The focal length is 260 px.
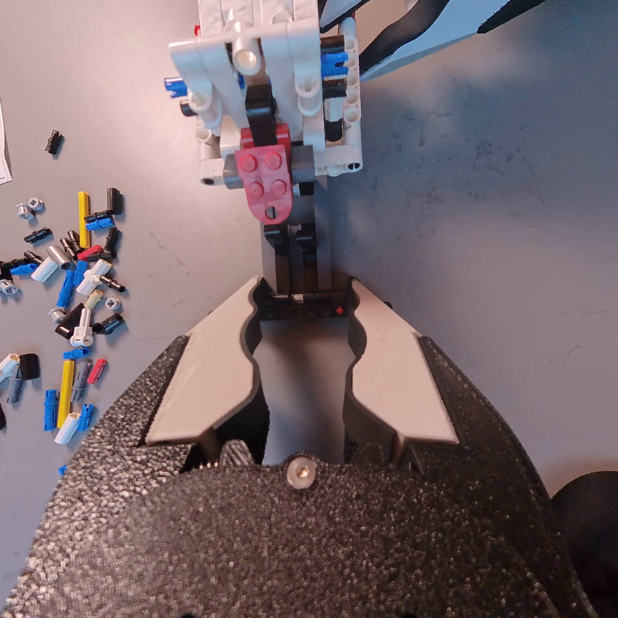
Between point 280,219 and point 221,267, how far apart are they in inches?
3.32

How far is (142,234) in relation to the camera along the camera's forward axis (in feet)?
0.56

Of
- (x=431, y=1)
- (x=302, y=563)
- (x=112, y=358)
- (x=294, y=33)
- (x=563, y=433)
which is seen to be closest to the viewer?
(x=302, y=563)

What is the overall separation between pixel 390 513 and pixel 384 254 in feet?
0.44

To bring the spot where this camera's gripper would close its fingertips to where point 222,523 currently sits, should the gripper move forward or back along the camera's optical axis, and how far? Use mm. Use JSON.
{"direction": "back", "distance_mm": 107}

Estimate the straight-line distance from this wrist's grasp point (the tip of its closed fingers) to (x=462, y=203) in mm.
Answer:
104

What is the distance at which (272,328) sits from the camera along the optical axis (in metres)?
0.16

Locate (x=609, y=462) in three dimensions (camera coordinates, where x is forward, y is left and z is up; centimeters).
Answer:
(13.2, -15.2, -7.8)

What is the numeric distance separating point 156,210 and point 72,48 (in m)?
0.15

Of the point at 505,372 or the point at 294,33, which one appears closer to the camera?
the point at 294,33

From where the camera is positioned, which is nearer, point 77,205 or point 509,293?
point 509,293

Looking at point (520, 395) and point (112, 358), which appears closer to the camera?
point (520, 395)

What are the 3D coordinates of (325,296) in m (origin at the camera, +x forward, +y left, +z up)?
(0.141, -0.009, 0.007)

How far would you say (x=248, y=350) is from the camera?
0.09 meters

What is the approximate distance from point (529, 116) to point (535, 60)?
39mm

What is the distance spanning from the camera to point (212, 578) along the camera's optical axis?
0.04m

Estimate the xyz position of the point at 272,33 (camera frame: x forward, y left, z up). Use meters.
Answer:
(0.069, 0.010, 0.073)

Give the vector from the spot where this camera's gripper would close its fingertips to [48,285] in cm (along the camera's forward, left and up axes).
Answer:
(2.0, 17.3, 0.1)

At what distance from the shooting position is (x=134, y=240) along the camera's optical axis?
0.564ft

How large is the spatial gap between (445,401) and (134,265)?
189 mm

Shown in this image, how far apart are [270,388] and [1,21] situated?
13.95 inches

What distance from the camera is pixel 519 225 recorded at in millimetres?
151

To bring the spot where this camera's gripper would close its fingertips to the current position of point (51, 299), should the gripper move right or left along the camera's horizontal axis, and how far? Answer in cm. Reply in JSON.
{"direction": "left", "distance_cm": 17.0}

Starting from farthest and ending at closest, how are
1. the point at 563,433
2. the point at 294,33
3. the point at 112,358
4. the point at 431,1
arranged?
the point at 112,358
the point at 563,433
the point at 431,1
the point at 294,33

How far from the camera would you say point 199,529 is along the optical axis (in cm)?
4.5

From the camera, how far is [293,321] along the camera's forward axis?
0.512 ft

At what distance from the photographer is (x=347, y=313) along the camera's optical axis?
143 millimetres
